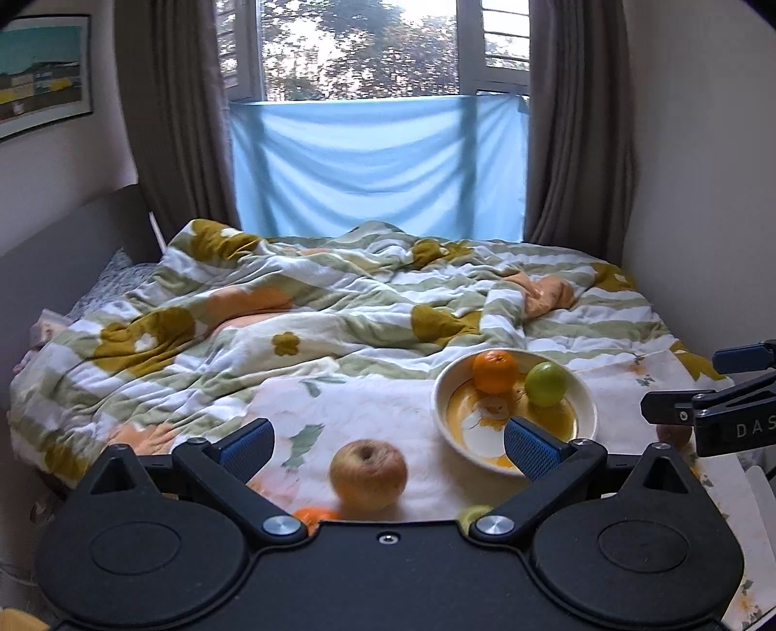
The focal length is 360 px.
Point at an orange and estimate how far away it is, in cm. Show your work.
Pixel: (494, 371)
Edges: (472, 372), (519, 372)
Span in the image = 519 − 472 = 47 px
True span ≈ 5.8 cm
Depth = focal length × true span ÷ span in the image = 360 × 5.8 ÷ 47 = 44.4 cm
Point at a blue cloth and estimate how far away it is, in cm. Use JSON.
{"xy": [427, 165], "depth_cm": 142.2}
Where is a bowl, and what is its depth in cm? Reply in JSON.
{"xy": [480, 443], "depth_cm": 37.6}
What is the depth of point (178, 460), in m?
0.082
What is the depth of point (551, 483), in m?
0.075
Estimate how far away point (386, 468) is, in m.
0.298
